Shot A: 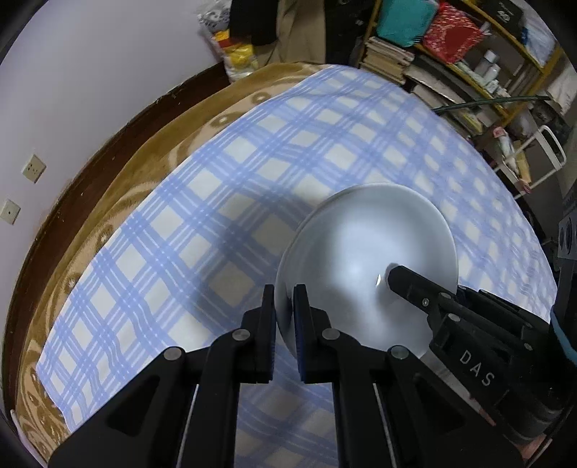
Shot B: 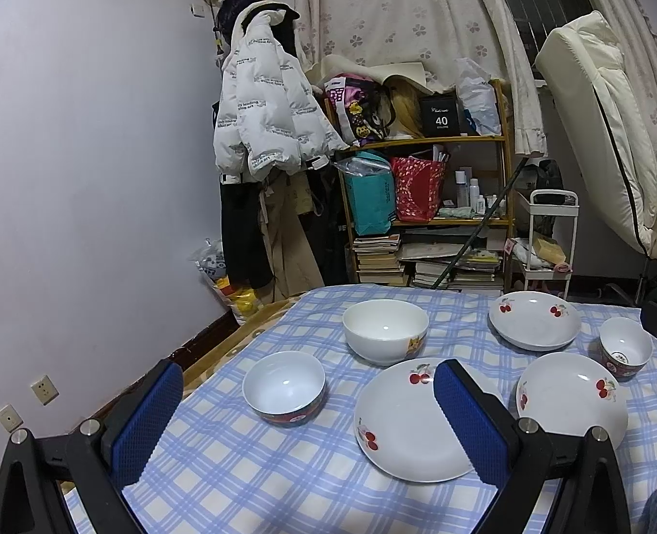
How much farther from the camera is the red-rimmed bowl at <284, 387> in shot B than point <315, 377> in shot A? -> 0.339 m
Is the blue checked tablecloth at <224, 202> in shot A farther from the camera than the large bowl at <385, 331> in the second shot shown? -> No
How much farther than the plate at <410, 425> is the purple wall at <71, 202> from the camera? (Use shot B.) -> 0.424 m
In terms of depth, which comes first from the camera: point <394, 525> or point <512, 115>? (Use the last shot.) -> Point <394, 525>
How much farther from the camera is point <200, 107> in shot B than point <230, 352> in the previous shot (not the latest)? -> 1.126 m
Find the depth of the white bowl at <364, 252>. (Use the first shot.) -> 0.146 m
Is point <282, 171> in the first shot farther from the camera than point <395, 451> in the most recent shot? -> No
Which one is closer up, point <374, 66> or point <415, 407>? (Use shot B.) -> Point <415, 407>
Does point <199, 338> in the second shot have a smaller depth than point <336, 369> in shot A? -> No
